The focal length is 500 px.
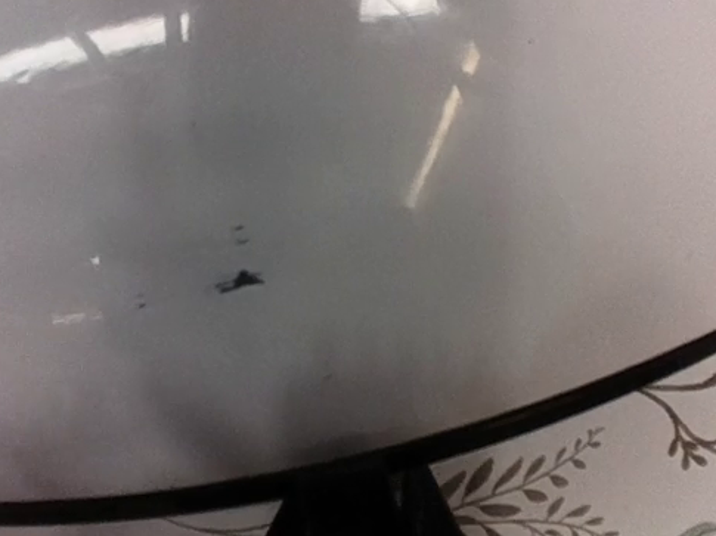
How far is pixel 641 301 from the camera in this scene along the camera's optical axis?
11.2cm

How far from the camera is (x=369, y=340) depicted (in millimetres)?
105

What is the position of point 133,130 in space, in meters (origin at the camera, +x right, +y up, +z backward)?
(-0.046, 0.028, -0.094)

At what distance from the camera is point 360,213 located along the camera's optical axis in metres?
0.102

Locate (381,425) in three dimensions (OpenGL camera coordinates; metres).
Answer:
(0.005, -0.035, -0.107)

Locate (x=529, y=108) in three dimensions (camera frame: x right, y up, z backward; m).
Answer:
(0.038, 0.035, -0.102)

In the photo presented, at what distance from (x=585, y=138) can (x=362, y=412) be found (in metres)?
0.079

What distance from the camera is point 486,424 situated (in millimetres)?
108

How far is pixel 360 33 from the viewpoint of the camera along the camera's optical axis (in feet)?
0.312

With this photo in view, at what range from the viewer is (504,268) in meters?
0.107

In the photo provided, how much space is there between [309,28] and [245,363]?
71mm

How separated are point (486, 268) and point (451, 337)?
1.7 centimetres

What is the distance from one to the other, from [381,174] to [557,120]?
0.042 metres

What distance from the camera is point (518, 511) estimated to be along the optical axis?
10.0cm

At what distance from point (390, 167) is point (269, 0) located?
0.043 meters

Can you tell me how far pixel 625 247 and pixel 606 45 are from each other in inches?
1.93

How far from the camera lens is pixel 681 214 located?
110 millimetres

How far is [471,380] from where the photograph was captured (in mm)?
108
